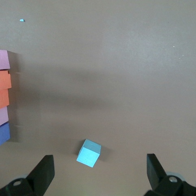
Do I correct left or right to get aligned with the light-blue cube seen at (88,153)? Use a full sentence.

With the gripper as reference, the light-blue cube seen at (88,153) sits to the left.

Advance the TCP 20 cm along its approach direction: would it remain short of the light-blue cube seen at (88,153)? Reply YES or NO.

YES

